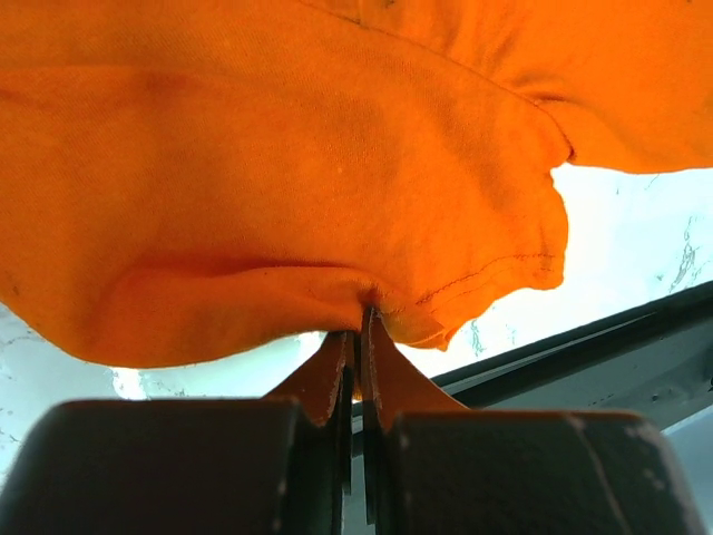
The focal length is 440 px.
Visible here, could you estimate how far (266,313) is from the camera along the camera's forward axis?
0.13m

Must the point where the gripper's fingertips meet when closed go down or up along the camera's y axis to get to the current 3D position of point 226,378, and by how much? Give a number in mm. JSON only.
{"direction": "down", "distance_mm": 19}

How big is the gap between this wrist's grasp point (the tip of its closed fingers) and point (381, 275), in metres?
0.02

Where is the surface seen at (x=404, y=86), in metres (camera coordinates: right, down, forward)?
(0.012, -0.053, 0.125)

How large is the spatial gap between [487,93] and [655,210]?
0.13m

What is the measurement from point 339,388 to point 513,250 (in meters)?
0.11

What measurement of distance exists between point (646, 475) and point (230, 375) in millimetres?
136

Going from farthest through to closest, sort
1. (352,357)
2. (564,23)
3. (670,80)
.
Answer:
(670,80) → (564,23) → (352,357)

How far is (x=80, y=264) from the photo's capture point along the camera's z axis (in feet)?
0.36

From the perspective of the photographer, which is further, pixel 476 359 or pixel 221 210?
pixel 476 359

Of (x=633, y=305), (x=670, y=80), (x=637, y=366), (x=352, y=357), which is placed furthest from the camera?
(x=637, y=366)

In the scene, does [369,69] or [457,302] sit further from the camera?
[457,302]

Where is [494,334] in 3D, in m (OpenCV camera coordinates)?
(0.060, 0.030, 0.201)

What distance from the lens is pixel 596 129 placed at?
0.517 feet

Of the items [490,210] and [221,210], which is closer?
[221,210]

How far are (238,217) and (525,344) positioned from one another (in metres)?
0.16

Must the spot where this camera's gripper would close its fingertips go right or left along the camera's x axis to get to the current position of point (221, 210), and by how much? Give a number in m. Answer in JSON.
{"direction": "left", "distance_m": 0.038}

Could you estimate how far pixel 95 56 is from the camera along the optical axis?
3.72 inches

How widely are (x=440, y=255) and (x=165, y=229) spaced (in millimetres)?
91

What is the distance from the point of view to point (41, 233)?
4.08 inches

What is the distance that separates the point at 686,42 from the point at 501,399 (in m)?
0.17

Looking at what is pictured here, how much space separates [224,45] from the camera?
0.336 feet

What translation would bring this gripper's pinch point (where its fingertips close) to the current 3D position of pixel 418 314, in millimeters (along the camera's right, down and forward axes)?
(22, -2, 13)

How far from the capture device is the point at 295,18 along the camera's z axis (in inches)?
4.16

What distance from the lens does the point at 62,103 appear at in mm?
96

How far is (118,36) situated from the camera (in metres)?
0.09

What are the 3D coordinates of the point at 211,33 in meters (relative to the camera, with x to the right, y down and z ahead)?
(-0.035, -0.054, 0.100)
